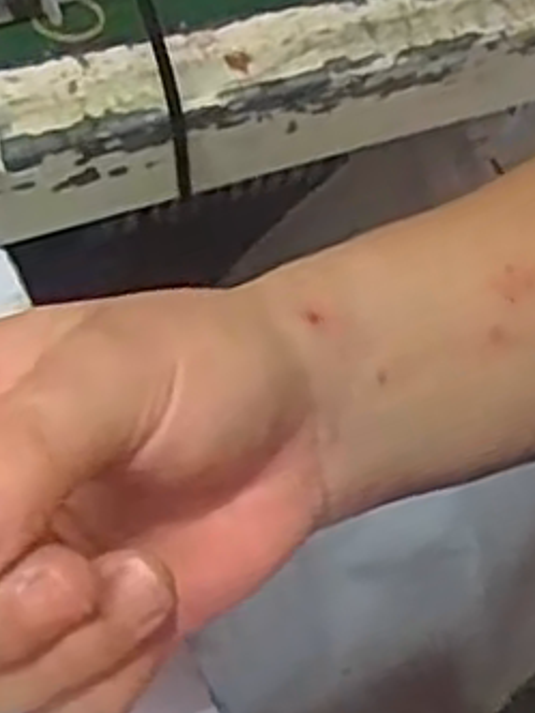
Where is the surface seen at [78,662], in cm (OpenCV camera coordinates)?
(-3.3, 5.3, 23.0)

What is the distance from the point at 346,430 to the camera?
0.969ft

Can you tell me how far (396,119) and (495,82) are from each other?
0.05m

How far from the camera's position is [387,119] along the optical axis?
0.52 metres

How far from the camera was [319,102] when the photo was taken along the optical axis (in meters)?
0.49

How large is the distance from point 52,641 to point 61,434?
35 millimetres

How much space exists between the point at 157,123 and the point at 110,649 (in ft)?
0.88

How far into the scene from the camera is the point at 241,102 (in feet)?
1.55

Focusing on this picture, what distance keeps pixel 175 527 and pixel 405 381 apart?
70 millimetres

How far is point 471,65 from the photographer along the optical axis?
1.716 ft

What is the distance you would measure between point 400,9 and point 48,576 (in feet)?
1.18

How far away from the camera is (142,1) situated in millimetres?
522

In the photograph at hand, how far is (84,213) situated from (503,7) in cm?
19.9

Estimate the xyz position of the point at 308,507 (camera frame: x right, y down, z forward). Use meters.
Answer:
(0.009, 0.033, 0.287)

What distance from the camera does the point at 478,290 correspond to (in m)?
0.33

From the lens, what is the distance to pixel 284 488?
0.28m

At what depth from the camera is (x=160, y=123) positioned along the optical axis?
0.46 m

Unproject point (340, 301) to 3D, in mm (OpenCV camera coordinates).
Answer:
(17, -13, 298)
